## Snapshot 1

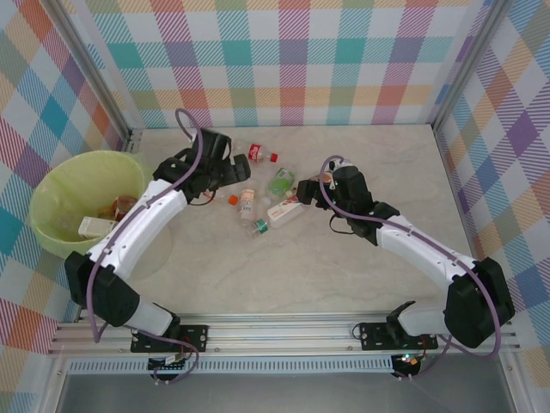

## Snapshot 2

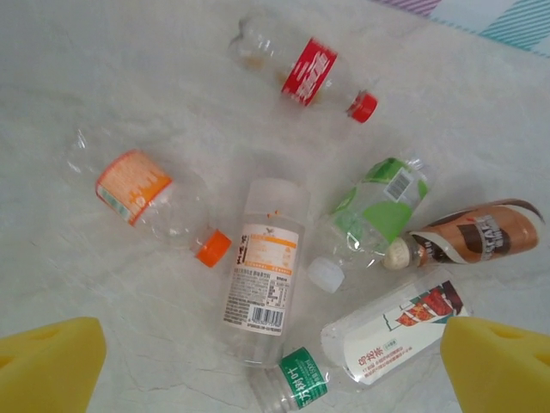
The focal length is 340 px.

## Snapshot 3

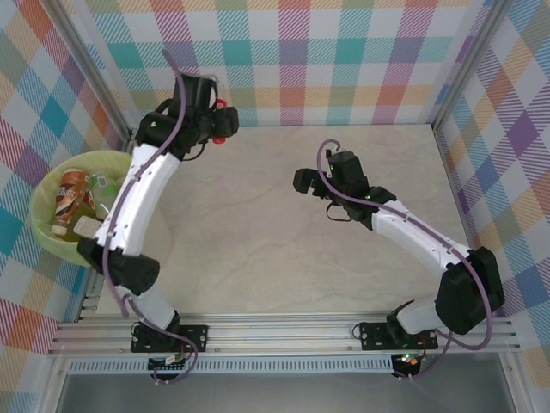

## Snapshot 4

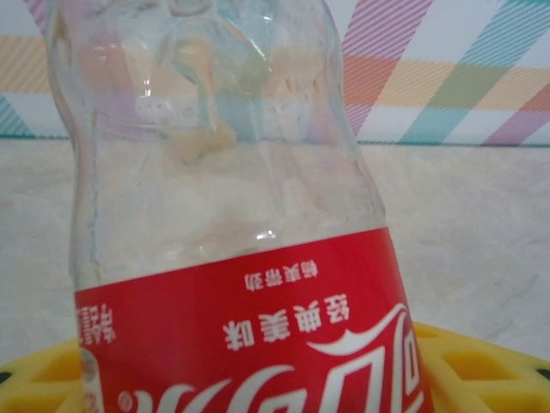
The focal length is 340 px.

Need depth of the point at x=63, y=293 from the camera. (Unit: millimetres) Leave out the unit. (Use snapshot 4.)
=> 417
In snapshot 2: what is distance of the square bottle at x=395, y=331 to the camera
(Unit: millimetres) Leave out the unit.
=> 275
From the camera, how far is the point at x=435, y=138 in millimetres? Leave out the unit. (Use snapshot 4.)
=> 615
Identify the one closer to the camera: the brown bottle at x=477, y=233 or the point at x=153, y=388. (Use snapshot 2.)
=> point at x=153, y=388
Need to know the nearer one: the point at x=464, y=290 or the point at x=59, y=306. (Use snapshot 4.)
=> point at x=59, y=306
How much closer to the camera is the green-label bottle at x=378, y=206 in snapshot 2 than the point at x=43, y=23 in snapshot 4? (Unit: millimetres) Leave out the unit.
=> 58
